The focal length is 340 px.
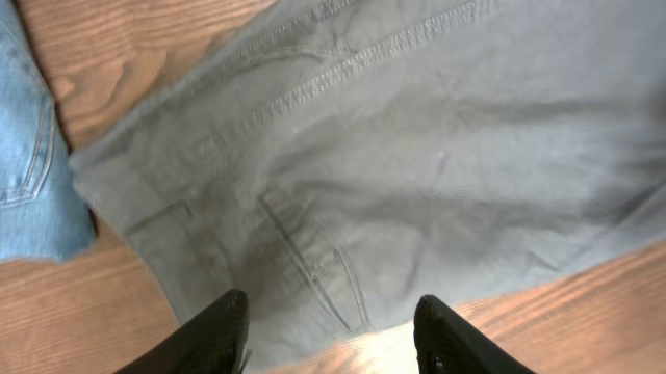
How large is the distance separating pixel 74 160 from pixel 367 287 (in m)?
0.240

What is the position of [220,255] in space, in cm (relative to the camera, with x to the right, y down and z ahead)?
(-9.0, 5.3, 26.5)

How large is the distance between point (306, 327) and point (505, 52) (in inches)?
10.77

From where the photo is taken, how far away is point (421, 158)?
0.268 metres

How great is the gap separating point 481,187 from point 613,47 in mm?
151

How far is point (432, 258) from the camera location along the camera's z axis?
289 mm

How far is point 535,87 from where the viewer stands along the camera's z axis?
26.7 cm

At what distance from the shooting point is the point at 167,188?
248 mm

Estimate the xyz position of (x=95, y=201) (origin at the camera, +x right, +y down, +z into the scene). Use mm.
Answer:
(-173, 9, 242)

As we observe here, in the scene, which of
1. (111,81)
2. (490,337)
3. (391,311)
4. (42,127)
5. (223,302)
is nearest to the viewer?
(223,302)

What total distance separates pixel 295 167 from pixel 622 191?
290mm

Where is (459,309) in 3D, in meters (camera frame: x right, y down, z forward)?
(0.117, 0.113, 0.313)

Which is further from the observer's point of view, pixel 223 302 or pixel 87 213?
pixel 87 213

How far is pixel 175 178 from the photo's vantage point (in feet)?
0.806

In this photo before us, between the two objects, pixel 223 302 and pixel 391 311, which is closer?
pixel 223 302

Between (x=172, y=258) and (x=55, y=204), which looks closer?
(x=55, y=204)

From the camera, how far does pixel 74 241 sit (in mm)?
219

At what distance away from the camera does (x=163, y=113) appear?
0.769 feet

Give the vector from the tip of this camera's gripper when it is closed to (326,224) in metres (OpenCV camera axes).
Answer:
(-0.005, -0.004, 0.177)

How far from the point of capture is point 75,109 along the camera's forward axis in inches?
8.89

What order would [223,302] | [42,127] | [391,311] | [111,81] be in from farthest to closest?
[391,311], [111,81], [42,127], [223,302]

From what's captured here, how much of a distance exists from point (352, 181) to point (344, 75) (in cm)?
8.0

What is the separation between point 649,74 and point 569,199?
4.70 inches

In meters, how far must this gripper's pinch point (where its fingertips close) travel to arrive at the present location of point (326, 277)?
0.189

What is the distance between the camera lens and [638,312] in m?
0.346

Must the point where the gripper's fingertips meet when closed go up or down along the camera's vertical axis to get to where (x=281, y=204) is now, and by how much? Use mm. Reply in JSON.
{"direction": "up", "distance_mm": 21}

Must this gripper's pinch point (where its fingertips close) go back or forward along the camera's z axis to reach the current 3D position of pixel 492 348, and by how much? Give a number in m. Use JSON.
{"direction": "back", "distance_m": 0.032}
